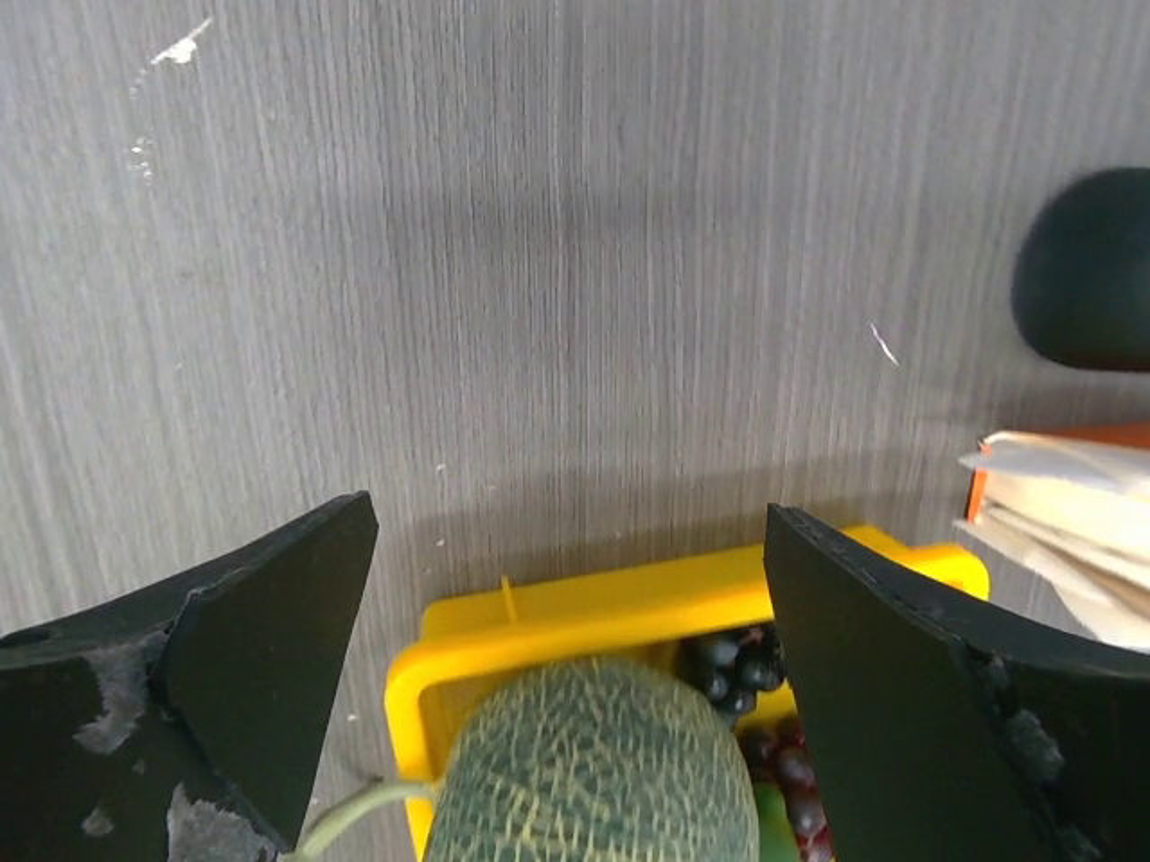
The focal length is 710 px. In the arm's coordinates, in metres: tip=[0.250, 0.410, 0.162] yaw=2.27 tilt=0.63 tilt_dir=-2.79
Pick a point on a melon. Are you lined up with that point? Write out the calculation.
Melon: at (593, 762)
Spot straight below the gripper: (487, 378)
Offset right in the image ≈ 0.015 m
Offset up in the image ≈ -0.095 m
Image right, in the arm's axes = (cos(yaw), sin(yaw)) = (cos(2.27), sin(2.27)) = (-0.644, 0.765)
Image up, in the arm's axes = (-sin(yaw), cos(yaw)) = (-0.765, -0.644)
Move = offset right × image right + offset up × image up = 0.015 × (-0.644, 0.765) + (-0.095) × (-0.765, -0.644) = (0.063, 0.073) m
New position = tip + move = (0.250, 0.410) + (0.063, 0.073) = (0.313, 0.483) m
Distance to move = √(0.063² + 0.073²) = 0.096 m
Lined up (within 0.02 m)? 0.096 ≥ 0.02, so no
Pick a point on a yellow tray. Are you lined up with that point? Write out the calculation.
Yellow tray: at (480, 638)
Spot straight below the gripper: (487, 378)
Offset right in the image ≈ -0.012 m
Offset up in the image ≈ -0.084 m
Image right, in the arm's axes = (cos(yaw), sin(yaw)) = (cos(2.27), sin(2.27)) = (-0.644, 0.765)
Image up, in the arm's axes = (-sin(yaw), cos(yaw)) = (-0.765, -0.644)
Move = offset right × image right + offset up × image up = -0.012 × (-0.644, 0.765) + (-0.084) × (-0.765, -0.644) = (0.072, 0.045) m
New position = tip + move = (0.250, 0.410) + (0.072, 0.045) = (0.322, 0.455) m
Distance to move = √(0.072² + 0.045²) = 0.085 m
Lined up (within 0.02 m)? 0.085 ≥ 0.02, so no
